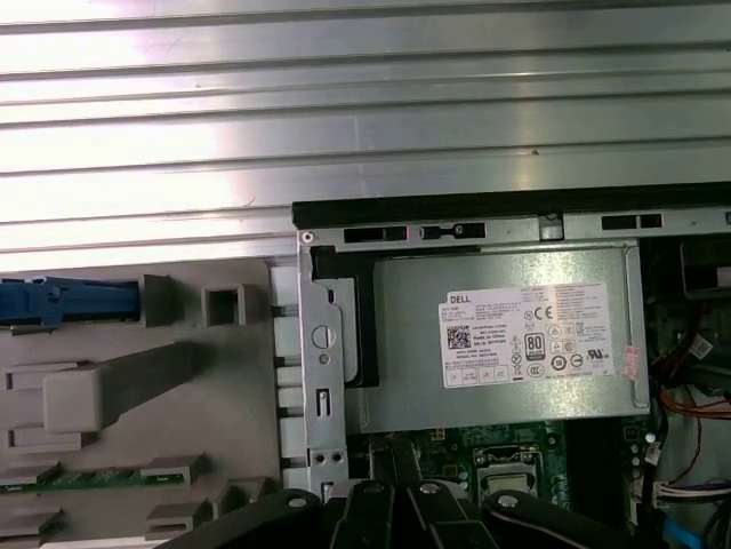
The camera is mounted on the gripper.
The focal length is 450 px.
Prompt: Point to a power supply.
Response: (503, 342)

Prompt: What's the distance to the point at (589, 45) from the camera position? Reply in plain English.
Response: Around 0.368 m.

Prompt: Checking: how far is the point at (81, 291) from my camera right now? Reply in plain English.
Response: The depth is 0.251 m.

